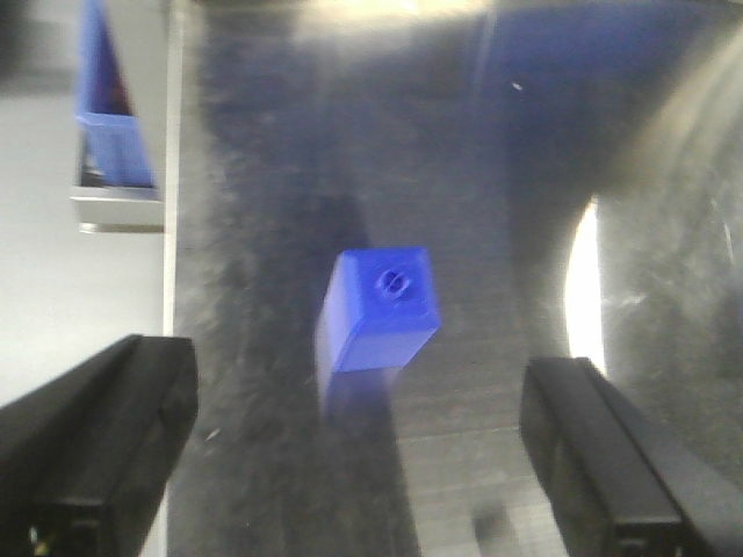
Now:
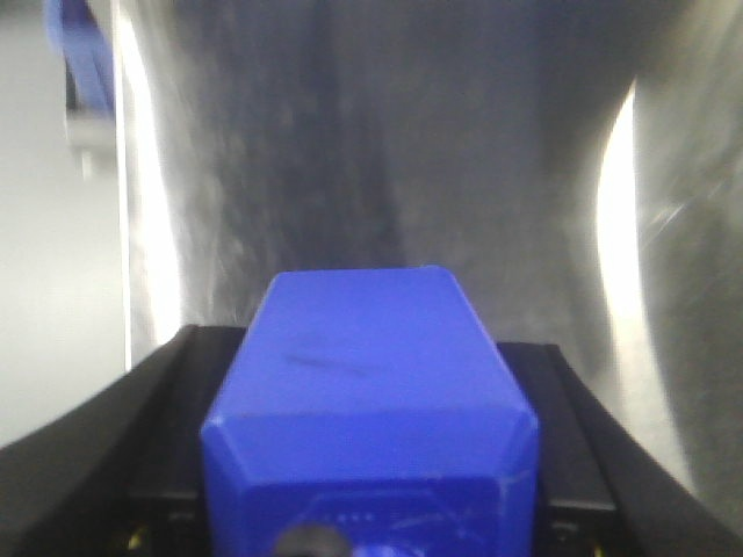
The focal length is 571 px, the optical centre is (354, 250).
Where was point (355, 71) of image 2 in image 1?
[371, 170]
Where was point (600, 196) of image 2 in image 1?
[574, 284]
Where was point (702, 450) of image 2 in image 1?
hidden
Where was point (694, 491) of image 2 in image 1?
hidden
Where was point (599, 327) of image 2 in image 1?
hidden
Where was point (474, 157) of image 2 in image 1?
[469, 246]
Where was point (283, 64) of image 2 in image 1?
[311, 161]
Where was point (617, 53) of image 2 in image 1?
[588, 165]
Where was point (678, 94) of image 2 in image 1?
[639, 201]
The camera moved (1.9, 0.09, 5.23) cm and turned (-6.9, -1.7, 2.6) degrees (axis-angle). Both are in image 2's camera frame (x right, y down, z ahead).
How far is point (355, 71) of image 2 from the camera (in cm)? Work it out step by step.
Match in image 1: (371, 170)
Lens distortion: small
Without the rotation = (371, 170) rotated by (6.9, 1.7, -2.6) degrees = (383, 97)
Disparity in x = 383 − 355 = 28 px
Pixels from centre = 383 − 354 = 29 px
Depth = (focal length × move right − pixels from centre × move ahead) / disparity = (571 × 1.9 − 29 × 5.23) / 28 = (1084.9 − 151.67) / 28 = 933.23 / 28 = 33.3 cm
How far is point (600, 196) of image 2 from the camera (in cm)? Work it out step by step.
Match in image 1: (574, 284)
Lens distortion: small
Without the rotation = (574, 284) rotated by (6.9, 1.7, -2.6) degrees = (594, 205)
Disparity in y = 205 − 196 = 9 px, too small to triangulate
Depth ≈ 32.0 cm
